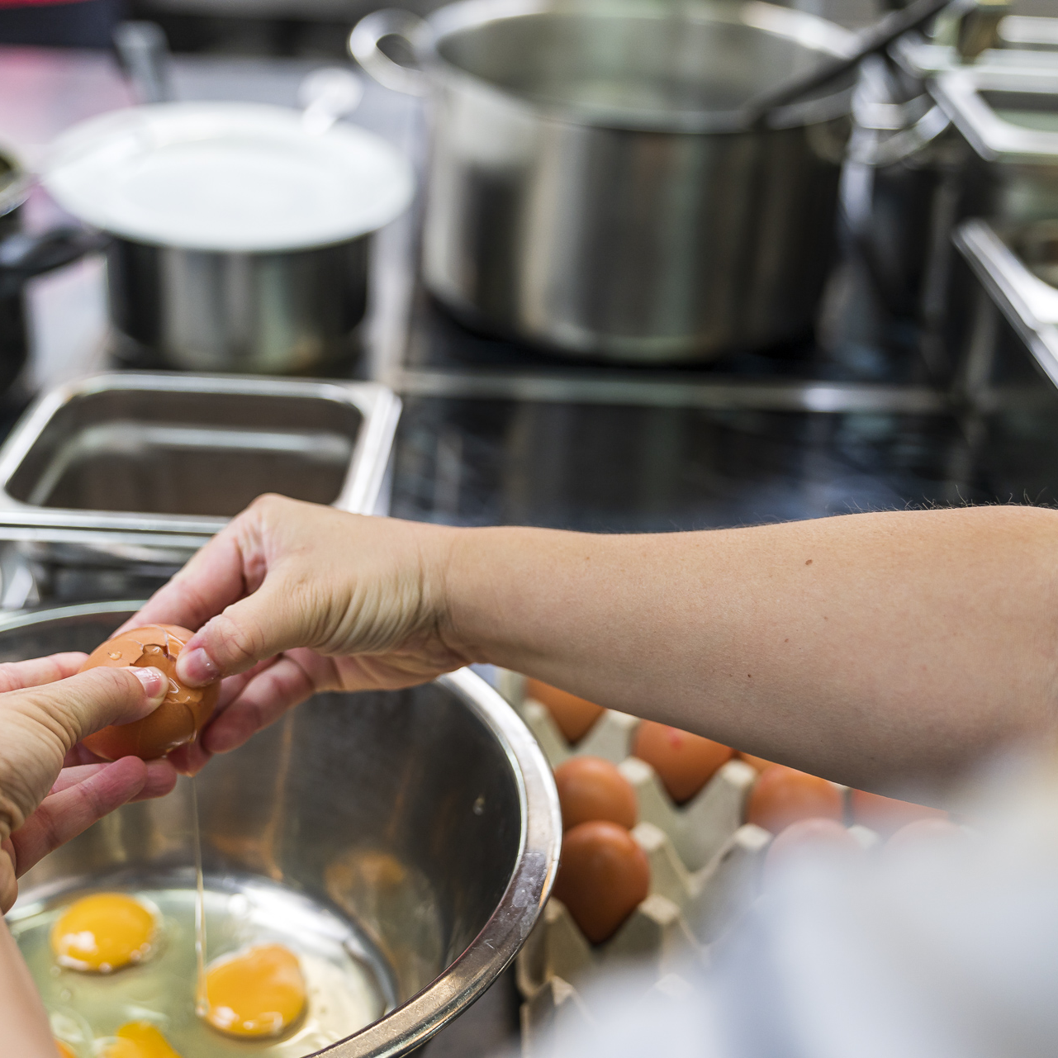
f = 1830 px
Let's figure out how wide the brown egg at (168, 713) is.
approx. 4.7 cm
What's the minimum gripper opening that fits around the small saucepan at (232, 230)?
approx. 18.1 cm
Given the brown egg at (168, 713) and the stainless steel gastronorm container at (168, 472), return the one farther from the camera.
the stainless steel gastronorm container
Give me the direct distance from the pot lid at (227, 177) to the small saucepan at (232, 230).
approx. 6.3 cm
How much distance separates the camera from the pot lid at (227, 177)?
approx. 101.2 cm
